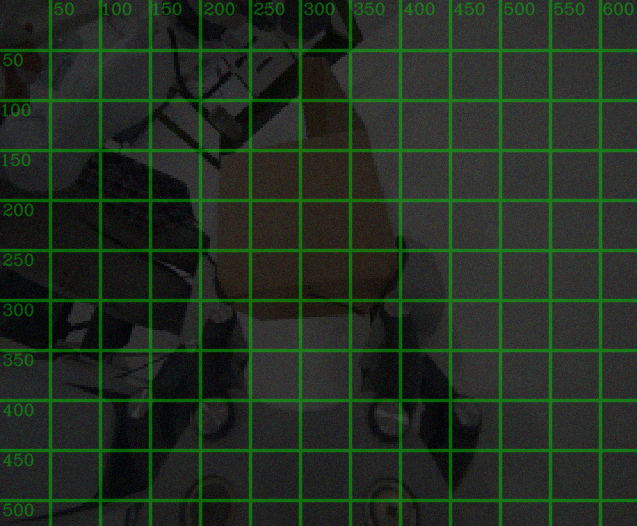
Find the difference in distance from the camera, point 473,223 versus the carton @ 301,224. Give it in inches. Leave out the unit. 3.0
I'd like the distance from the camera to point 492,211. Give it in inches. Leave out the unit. 6.6
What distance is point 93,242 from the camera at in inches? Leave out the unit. 21.9
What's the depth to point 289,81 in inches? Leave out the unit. 40.2
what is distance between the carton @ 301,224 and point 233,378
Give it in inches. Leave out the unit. 2.3
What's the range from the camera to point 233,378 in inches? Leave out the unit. 2.9
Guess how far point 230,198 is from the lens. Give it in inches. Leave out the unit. 4.2
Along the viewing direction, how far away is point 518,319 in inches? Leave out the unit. 5.3
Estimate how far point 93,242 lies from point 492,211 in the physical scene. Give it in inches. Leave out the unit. 30.1
